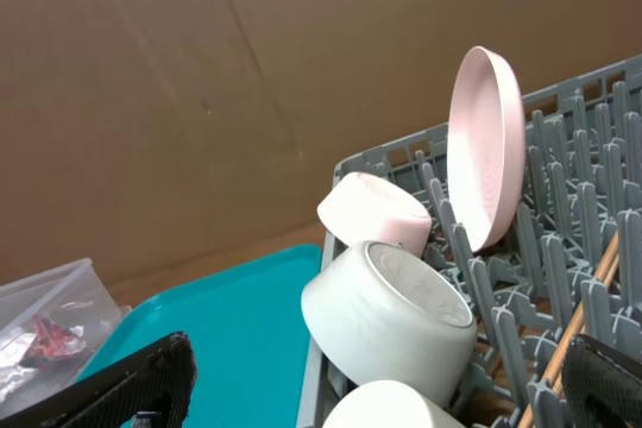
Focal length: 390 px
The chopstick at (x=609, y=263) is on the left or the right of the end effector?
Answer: Right
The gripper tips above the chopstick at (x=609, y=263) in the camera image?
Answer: No
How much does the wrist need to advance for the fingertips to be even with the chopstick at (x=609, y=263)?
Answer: 18.5 cm
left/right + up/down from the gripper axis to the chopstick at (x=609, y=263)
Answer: Right by 18.0 cm and down by 8.9 cm
